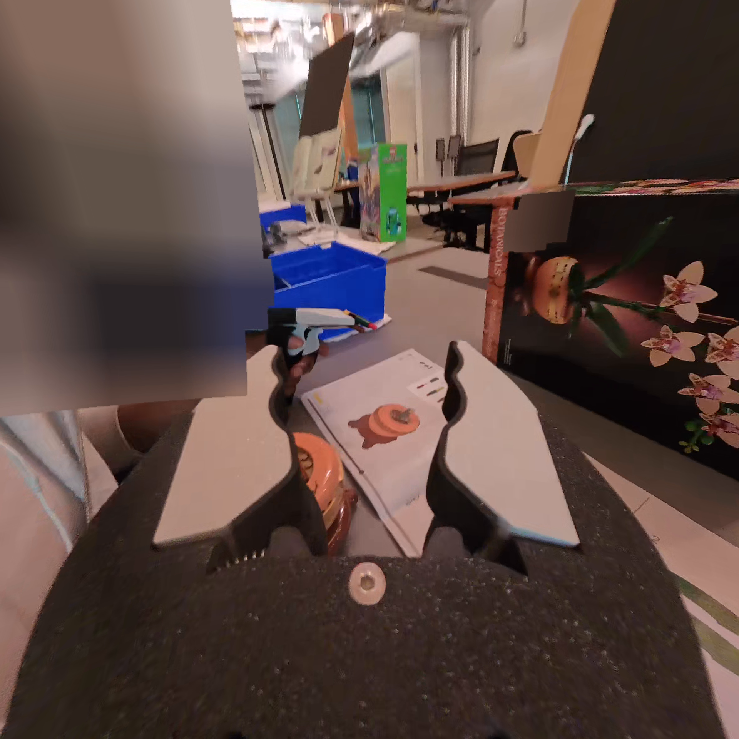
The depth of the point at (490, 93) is 4.478 m.
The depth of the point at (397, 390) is 0.375 m.
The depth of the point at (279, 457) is 0.075 m.
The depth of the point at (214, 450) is 0.077 m.
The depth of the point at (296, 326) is 0.311 m.
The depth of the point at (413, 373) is 0.401 m.
